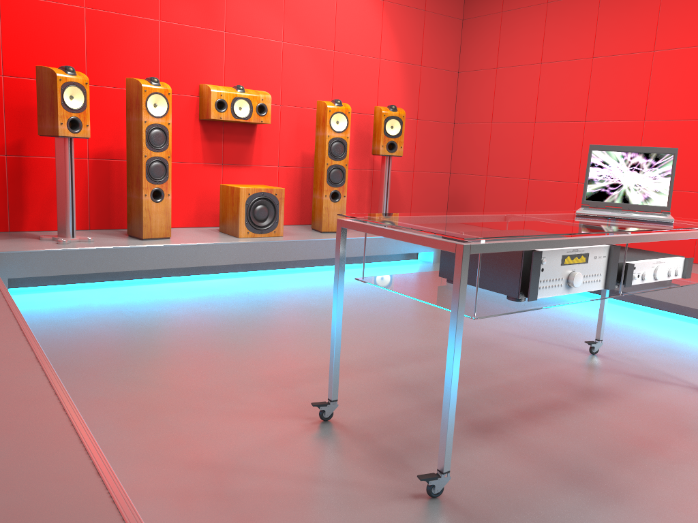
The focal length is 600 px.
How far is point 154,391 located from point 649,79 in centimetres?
415

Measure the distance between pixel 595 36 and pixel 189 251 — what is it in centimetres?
358

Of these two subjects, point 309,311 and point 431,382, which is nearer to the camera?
point 431,382

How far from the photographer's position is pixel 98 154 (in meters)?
4.24

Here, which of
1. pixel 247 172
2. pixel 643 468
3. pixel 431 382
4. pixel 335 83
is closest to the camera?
pixel 643 468

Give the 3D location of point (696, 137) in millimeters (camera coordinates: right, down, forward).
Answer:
(2435, -868, 4239)

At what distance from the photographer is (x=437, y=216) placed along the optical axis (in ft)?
6.59

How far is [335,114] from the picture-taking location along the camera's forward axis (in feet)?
15.4

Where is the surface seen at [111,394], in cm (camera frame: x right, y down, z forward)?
(-83, 47, 212)

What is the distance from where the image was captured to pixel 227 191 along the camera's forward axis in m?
4.42

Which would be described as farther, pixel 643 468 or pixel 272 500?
pixel 643 468

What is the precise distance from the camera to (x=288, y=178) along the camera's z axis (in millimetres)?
5146

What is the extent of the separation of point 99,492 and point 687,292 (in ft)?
11.5

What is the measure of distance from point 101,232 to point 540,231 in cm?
338

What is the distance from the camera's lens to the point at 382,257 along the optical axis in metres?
5.13

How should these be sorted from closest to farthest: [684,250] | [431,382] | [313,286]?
[431,382] < [313,286] < [684,250]

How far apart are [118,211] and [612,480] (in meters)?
3.73

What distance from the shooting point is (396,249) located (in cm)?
494

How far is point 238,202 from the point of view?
4.27 m

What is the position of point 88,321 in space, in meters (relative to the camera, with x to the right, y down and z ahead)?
(-1.28, 0.30, 2.97)

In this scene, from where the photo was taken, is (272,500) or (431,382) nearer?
(272,500)

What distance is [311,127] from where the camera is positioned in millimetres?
5187

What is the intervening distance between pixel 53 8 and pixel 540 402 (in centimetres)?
380
